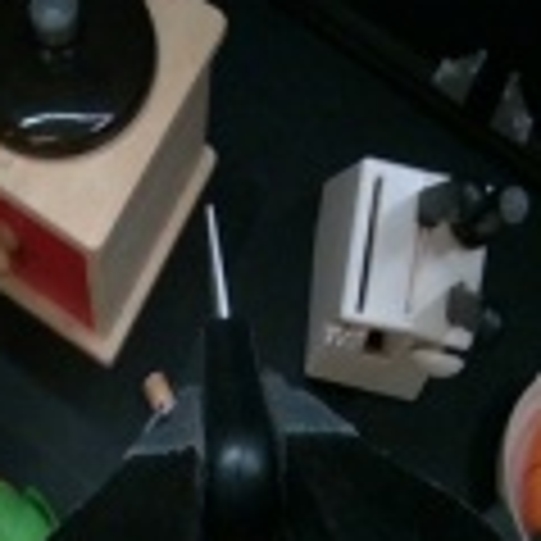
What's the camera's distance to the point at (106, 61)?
About 0.414 metres.
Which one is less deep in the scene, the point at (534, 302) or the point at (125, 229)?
The point at (125, 229).
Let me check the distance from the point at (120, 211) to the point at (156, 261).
About 0.104 metres.
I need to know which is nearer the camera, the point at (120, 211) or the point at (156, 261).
The point at (120, 211).
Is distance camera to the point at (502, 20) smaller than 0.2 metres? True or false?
False.
